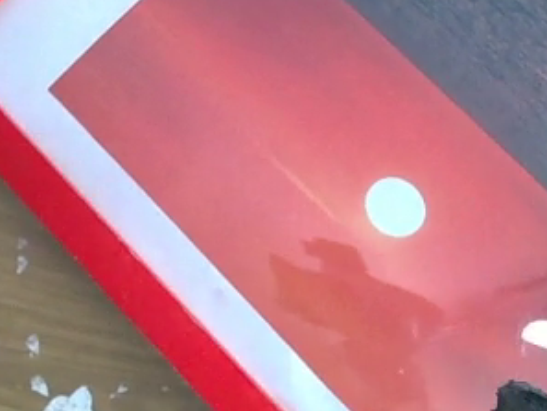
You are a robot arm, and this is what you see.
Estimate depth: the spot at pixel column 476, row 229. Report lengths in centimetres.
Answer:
31.6cm
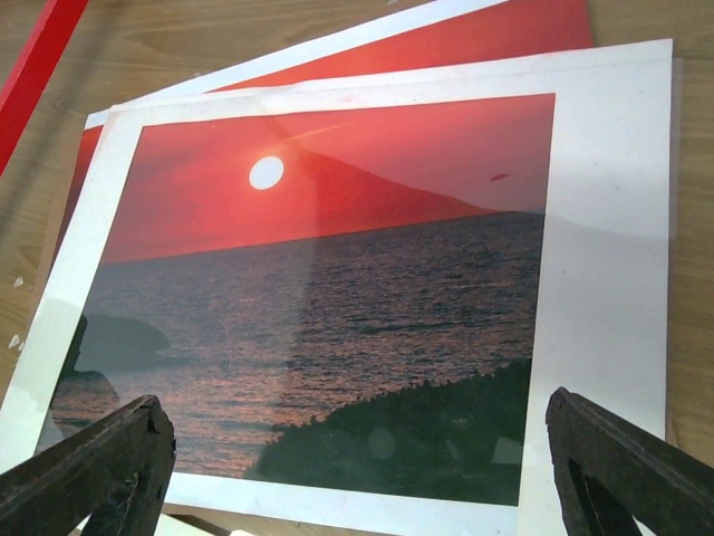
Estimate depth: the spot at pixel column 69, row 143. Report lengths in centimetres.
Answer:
39.1cm
